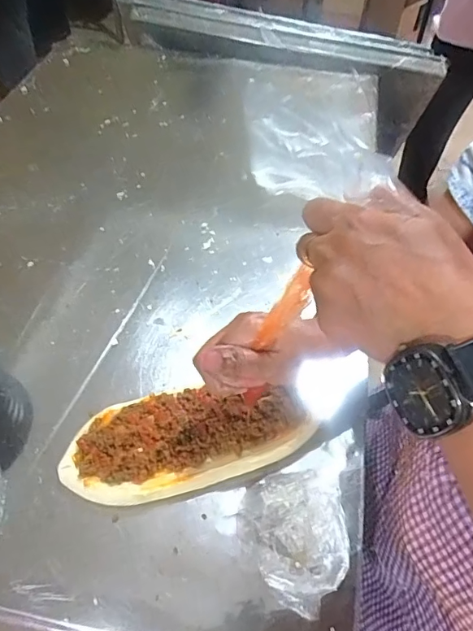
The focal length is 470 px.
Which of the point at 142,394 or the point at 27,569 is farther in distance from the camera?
the point at 142,394

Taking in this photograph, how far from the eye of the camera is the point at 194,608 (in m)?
0.340

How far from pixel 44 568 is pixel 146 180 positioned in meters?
0.489

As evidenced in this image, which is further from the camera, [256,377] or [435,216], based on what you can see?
[256,377]

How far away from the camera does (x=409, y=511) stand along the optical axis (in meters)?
0.354

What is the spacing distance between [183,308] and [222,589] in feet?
0.911

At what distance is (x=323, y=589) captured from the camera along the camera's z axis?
1.092ft

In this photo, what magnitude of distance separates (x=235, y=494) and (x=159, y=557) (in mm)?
75

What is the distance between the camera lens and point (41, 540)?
0.363 metres

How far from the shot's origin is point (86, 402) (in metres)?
0.440

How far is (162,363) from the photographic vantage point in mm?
471

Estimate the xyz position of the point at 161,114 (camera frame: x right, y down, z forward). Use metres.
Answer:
(-0.121, -0.322, 0.753)

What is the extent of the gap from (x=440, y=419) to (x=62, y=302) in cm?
42.1

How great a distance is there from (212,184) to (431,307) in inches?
19.08

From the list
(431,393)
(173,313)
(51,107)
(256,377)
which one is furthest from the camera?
(51,107)

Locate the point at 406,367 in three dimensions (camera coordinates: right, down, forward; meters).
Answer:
(0.080, 0.025, 0.220)

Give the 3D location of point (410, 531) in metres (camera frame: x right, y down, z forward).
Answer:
(0.130, 0.161, 0.351)

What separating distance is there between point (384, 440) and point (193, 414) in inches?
8.25

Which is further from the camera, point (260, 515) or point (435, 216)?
point (260, 515)

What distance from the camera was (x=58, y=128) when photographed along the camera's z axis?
28.21 inches

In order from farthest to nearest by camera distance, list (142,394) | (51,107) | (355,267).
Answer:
1. (51,107)
2. (142,394)
3. (355,267)

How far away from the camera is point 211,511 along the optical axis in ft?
1.251

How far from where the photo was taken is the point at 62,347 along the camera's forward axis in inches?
19.09
